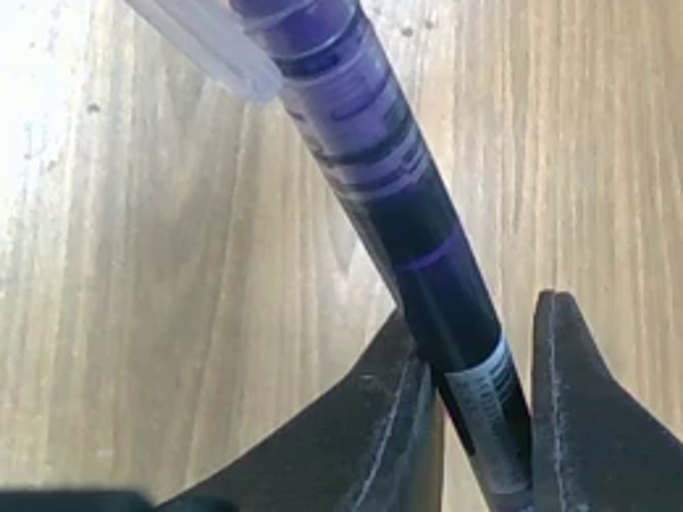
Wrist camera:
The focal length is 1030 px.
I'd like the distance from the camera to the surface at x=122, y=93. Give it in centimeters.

40.3

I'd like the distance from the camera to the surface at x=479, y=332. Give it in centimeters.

11.5

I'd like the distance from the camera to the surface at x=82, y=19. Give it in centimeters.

40.5

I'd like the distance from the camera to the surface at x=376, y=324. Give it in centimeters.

41.1

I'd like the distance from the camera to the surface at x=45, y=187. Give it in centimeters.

39.0

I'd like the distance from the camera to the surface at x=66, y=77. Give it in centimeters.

40.0

